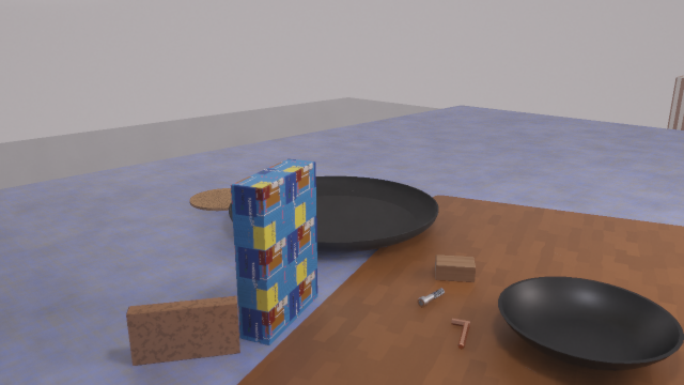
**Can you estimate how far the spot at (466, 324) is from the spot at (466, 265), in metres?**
0.093

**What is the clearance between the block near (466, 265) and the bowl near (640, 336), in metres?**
0.058

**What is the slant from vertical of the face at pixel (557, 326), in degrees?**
90

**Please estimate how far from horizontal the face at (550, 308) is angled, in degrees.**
28

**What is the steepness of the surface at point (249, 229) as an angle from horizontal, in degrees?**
90

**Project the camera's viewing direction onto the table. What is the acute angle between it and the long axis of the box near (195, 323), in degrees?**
78

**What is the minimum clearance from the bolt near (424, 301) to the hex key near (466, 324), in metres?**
0.031

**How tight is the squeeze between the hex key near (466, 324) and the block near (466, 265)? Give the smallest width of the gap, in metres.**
0.080

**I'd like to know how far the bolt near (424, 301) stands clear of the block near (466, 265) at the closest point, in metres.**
0.030

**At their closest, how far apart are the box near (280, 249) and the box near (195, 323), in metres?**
0.008

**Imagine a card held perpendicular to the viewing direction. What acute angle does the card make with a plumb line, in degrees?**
17

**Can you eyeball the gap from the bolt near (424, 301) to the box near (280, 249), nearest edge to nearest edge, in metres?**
0.094

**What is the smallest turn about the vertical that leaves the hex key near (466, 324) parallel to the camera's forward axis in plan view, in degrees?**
19

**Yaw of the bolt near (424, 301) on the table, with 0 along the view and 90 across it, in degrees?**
45

